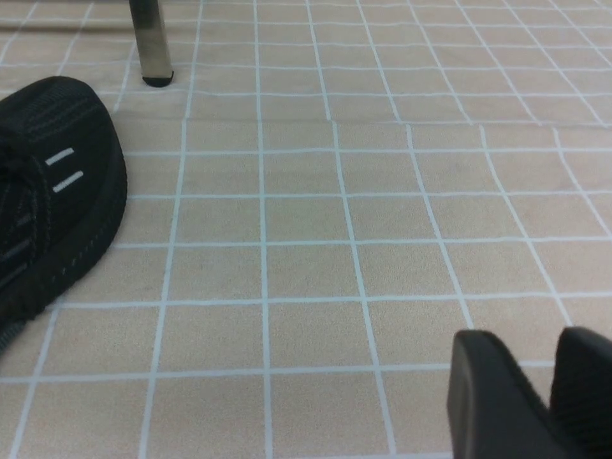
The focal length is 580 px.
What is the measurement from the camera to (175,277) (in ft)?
0.975

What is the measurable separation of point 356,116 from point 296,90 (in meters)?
0.059

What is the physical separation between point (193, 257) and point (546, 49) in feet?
1.245

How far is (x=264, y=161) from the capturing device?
0.373 m

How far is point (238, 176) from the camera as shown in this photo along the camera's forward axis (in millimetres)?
361

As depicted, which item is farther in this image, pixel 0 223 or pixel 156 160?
pixel 156 160

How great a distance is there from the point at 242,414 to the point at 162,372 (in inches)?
1.67

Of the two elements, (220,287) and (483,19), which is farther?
(483,19)

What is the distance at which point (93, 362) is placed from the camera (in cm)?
25.8

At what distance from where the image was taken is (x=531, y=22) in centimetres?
55.4

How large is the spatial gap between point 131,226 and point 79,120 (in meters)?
0.074

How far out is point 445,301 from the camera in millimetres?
288

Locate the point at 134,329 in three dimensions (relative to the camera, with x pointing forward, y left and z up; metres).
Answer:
(0.272, 0.081, -0.048)

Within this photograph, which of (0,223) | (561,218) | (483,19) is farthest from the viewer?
(483,19)

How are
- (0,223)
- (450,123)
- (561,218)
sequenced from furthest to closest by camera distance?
(450,123) → (561,218) → (0,223)

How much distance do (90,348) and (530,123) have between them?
32.2 cm

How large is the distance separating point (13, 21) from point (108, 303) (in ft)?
1.318

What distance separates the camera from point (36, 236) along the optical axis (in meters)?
0.282

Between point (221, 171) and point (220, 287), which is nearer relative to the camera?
point (220, 287)

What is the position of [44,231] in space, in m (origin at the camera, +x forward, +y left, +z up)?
(0.285, 0.130, -0.001)

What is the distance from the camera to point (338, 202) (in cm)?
34.4

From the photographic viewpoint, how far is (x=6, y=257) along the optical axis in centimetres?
26.9

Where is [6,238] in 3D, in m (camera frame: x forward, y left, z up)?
(0.273, 0.143, -0.004)
